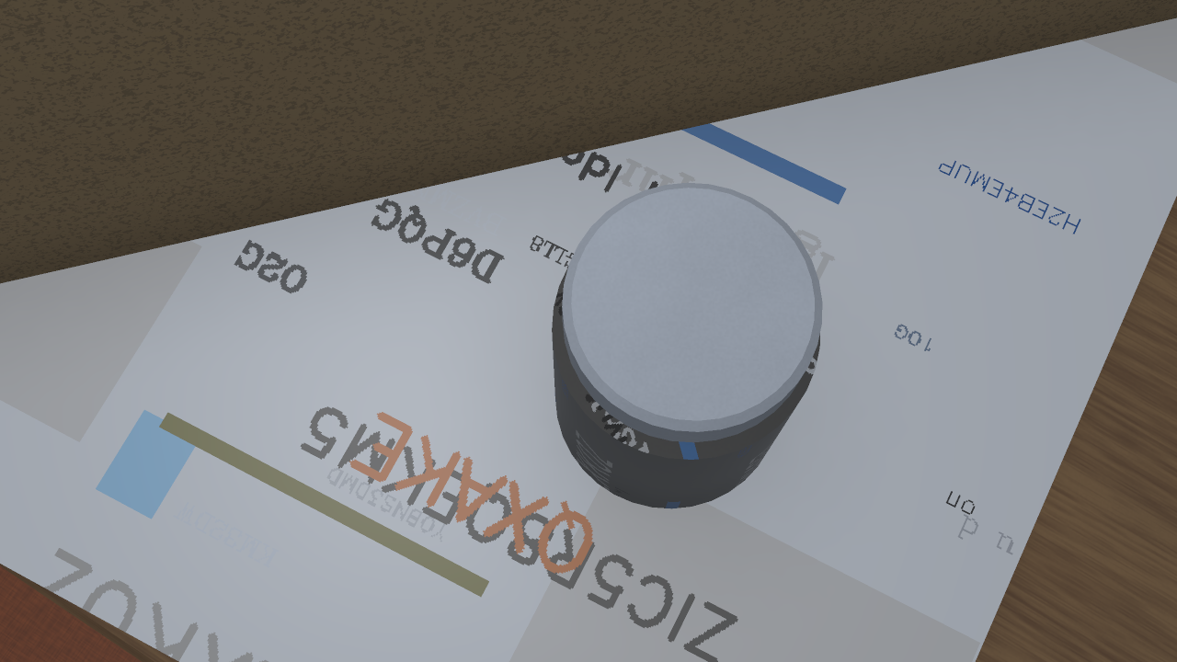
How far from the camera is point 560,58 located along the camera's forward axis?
14.57 inches

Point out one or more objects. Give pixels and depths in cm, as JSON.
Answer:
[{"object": "jar", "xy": [682, 342], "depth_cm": 31.7}]

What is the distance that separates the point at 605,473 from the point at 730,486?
0.035 metres

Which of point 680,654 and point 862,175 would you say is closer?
point 680,654

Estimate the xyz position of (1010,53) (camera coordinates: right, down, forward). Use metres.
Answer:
(0.126, -0.083, 0.440)

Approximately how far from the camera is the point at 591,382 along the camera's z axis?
12.46 inches

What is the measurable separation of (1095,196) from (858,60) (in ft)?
0.268

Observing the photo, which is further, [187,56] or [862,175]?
[862,175]

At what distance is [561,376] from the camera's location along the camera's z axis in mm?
337

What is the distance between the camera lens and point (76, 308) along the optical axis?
0.417 meters

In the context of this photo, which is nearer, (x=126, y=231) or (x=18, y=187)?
(x=18, y=187)

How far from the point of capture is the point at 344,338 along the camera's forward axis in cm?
41.5

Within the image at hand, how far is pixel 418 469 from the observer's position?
1.328ft

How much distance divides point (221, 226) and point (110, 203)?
3.8cm

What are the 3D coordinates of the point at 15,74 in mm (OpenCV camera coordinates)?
(-122, -55, 314)

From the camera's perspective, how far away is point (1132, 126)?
1.428 feet

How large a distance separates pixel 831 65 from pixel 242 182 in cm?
16.7

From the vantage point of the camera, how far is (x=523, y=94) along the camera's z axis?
1.261ft
